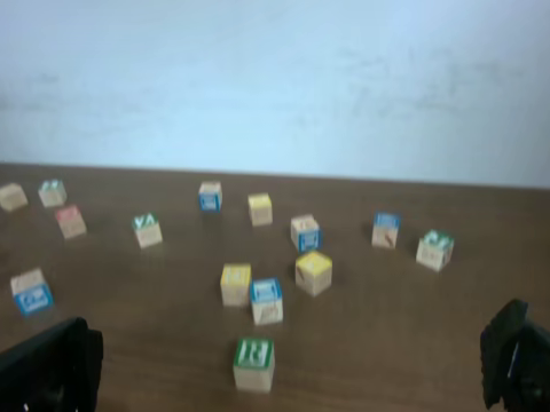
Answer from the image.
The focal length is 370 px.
Input: How far is the spot at (96, 293) from where the picture was taken (cm)? Tell me briefly.
Output: Estimated at 43.0 cm.
Input: From the viewpoint of this shot, is the spot at (309, 57) under 100 cm away? Return a boolean.
Output: true
Input: Tell me if the spot at (517, 81) is farther away than the spot at (56, 366). Return a boolean.
Output: true
Input: Is the spot at (20, 128) nearer to the camera than the spot at (363, 150), or the other way round? Tell me briefly.
Output: It's the spot at (363, 150).
Input: How far does the spot at (377, 321) lie from the point of view of this shot (cm)? Tell me briefly.
Output: About 38.1 cm from the camera.
